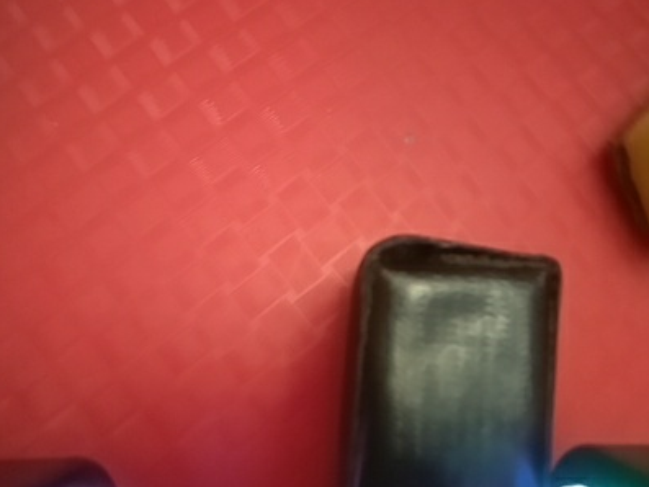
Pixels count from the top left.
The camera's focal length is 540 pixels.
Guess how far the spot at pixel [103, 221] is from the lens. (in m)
Its depth is about 0.108 meters.

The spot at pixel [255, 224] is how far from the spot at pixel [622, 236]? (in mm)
Somewhere around 81 millimeters.

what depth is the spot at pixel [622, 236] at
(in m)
It's about 0.120 meters away.

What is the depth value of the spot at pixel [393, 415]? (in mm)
It's 80 millimeters away.

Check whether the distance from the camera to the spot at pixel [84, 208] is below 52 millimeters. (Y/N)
N

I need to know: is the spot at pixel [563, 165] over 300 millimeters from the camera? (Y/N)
N

